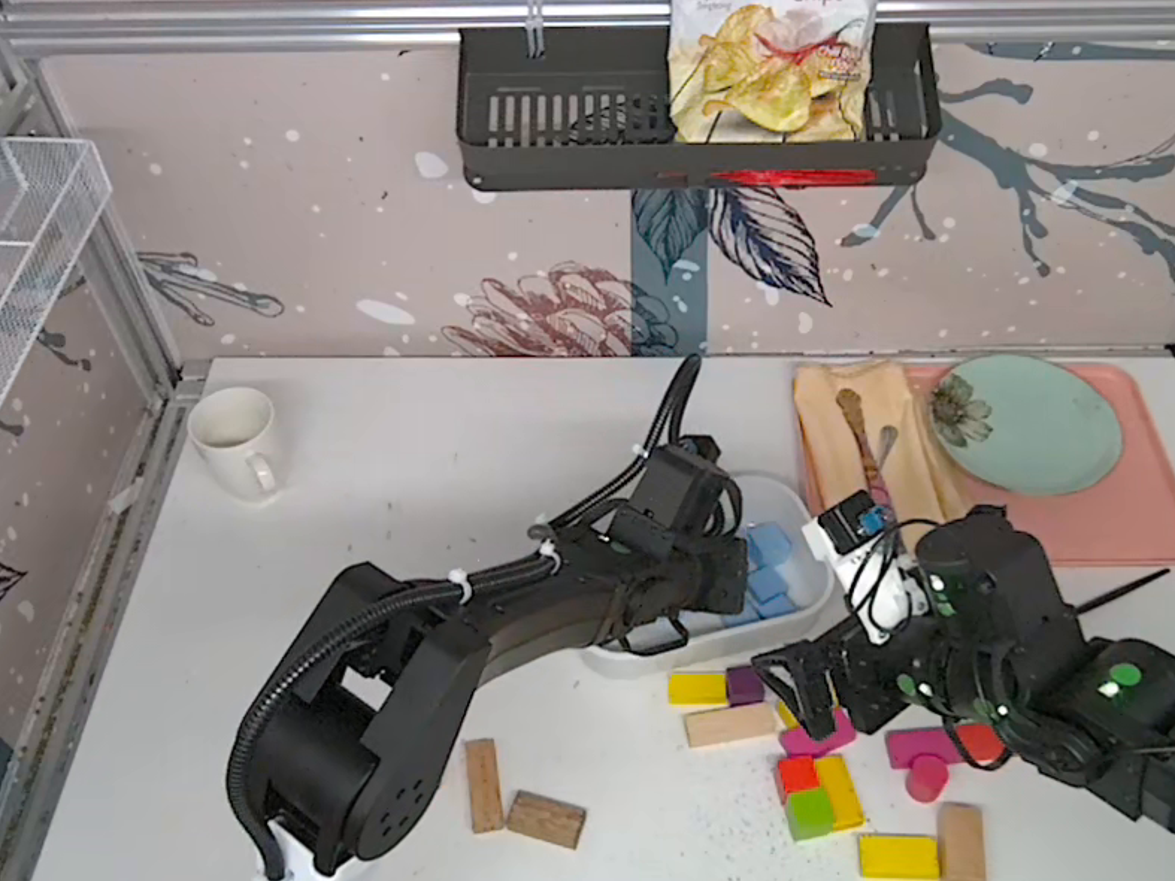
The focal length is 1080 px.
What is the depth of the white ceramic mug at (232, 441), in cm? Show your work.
Opposite edges: (232, 385), (232, 497)
Physical size ≈ 11.0 cm
Apparent size = 497 - 385 = 112 px
Distance = focal length × physical size / apparent size = 1080 × 11.0 / 112 = 106.1 cm
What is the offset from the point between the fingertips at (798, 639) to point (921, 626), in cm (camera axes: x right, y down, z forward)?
6.2, -2.7, -10.5
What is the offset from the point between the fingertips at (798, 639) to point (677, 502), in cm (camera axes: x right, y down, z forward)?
-8.9, -10.1, -1.1
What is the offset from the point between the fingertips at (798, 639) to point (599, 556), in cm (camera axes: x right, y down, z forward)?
-14.4, -6.7, -5.8
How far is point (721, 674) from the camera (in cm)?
96.1
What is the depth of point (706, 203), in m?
1.126
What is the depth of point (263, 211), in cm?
111.7
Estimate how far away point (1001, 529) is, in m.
0.617
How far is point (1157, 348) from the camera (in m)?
1.280
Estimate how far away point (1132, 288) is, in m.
1.202
